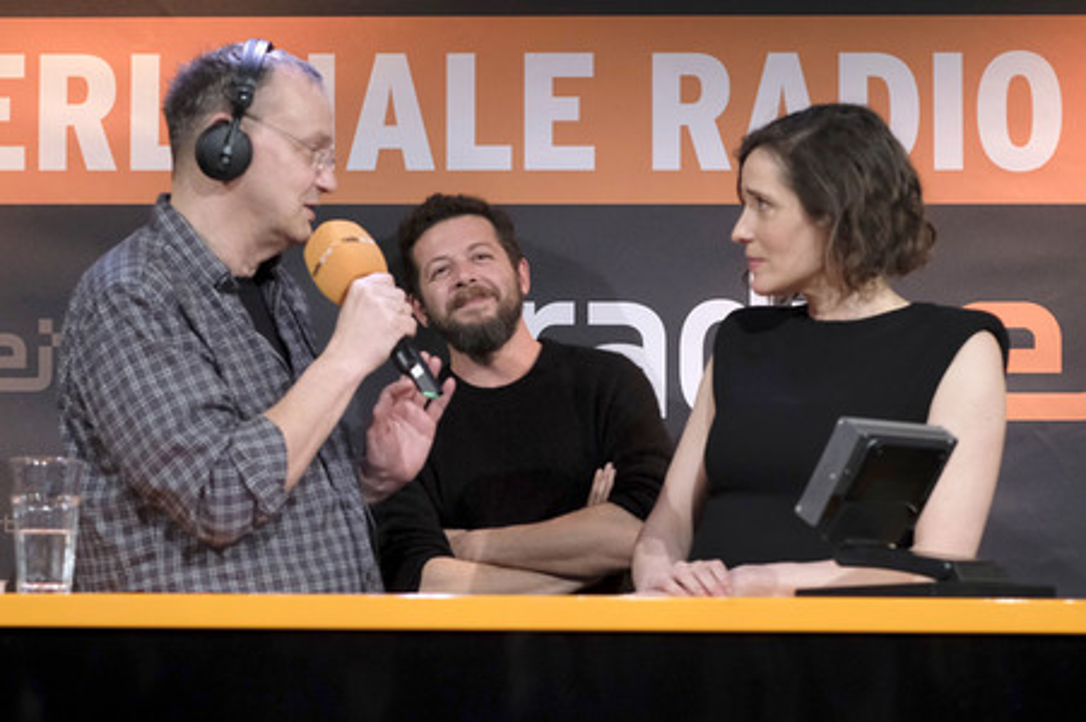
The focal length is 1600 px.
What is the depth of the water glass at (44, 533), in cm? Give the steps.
Endpoints: (47, 456), (38, 593)
Real size ≈ 15.4 cm
Size in pixels = sqrt((47 - 38)^2 + (593 - 456)^2) = 137 px
Distance = focal length * real size / size in pixels = 1600 * 15.4 / 137 = 179.9 cm
